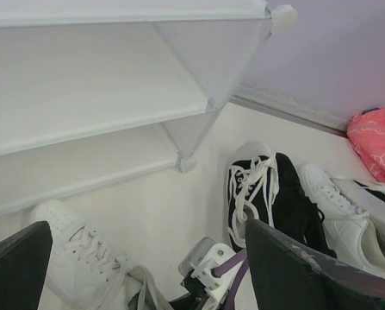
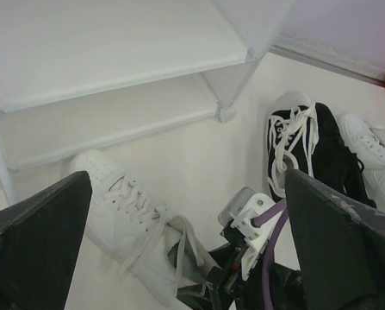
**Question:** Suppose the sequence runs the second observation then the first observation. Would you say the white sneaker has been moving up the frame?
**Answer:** no

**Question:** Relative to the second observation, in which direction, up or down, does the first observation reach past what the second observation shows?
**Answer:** up

